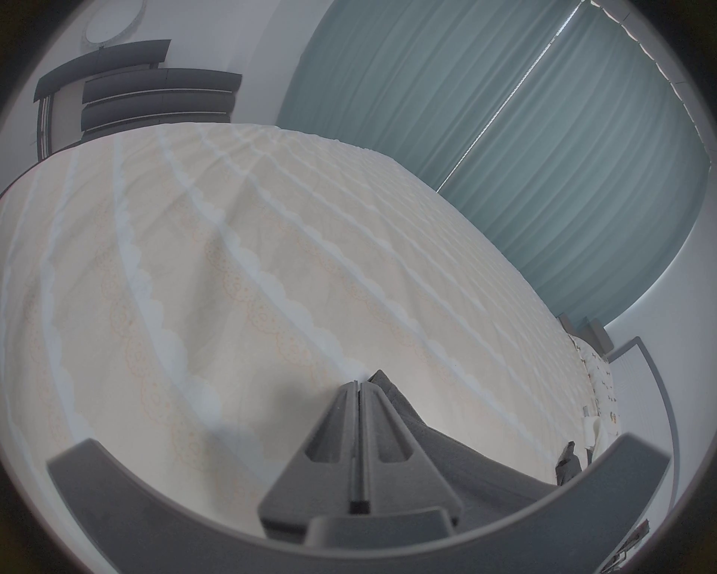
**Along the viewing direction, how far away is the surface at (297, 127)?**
140.7 cm

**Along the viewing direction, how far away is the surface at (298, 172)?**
27.0 cm

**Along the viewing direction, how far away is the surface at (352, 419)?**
6.6 cm

